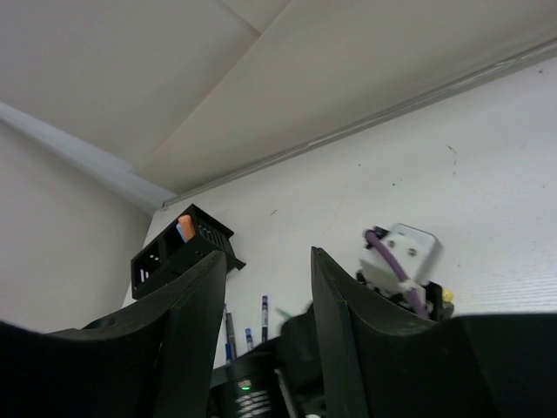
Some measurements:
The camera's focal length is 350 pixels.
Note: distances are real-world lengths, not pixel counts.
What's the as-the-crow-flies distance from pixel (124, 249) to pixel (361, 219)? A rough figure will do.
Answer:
30 inches
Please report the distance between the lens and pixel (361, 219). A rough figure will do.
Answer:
24 inches
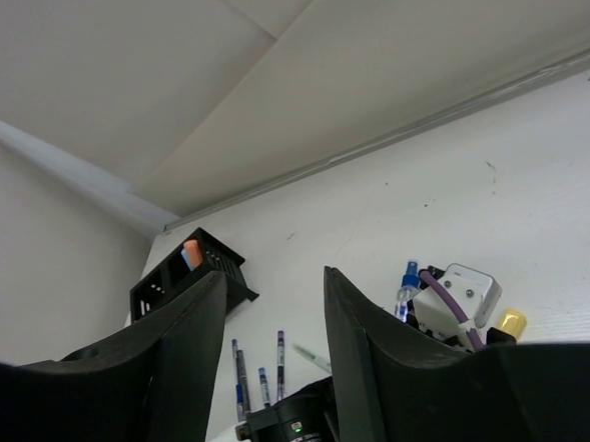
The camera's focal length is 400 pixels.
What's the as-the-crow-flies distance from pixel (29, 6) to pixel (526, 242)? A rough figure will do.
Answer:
32 inches
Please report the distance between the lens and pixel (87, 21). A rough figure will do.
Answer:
25 inches
